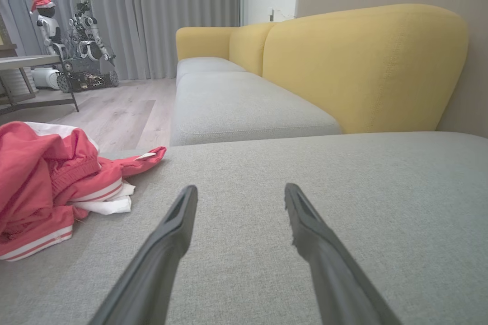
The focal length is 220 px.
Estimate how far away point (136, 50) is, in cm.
323.7
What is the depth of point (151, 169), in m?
0.375
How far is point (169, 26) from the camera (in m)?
3.186
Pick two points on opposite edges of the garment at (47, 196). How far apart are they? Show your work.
True span: about 15.0 cm
Endpoints: (12, 122), (67, 239)
Apparent span = sqrt((67 - 12)^2 + (239 - 122)^2) = 129 px
